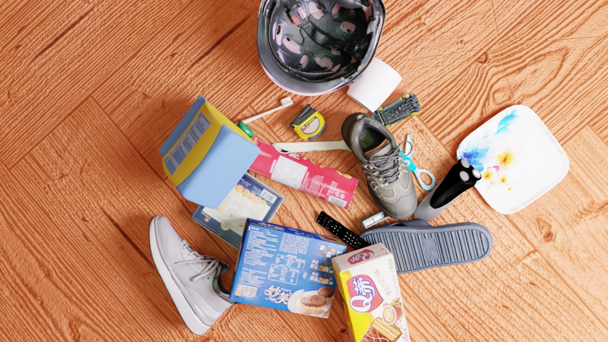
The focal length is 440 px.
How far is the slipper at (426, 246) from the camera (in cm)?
87.7
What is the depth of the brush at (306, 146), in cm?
92.7
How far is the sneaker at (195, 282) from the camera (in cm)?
90.9
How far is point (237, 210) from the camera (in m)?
0.900
